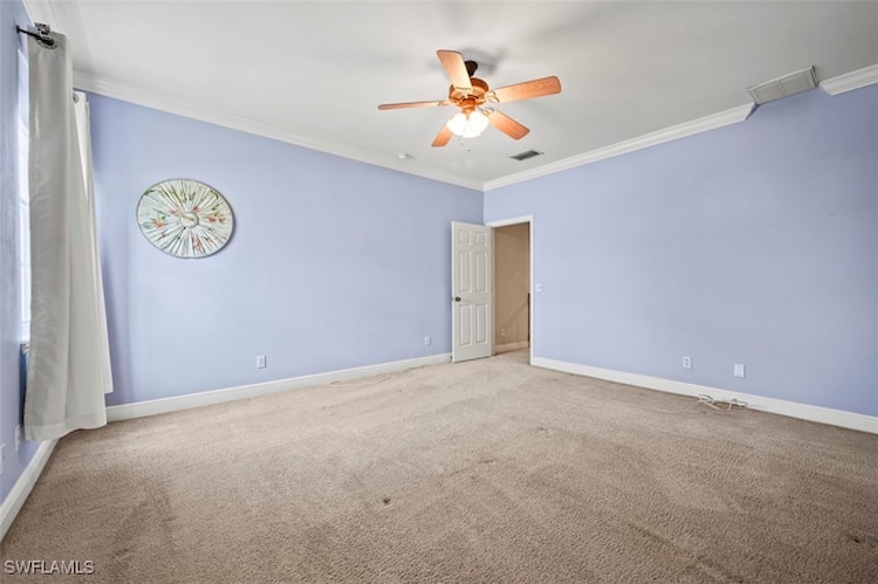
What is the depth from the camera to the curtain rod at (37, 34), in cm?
193.4
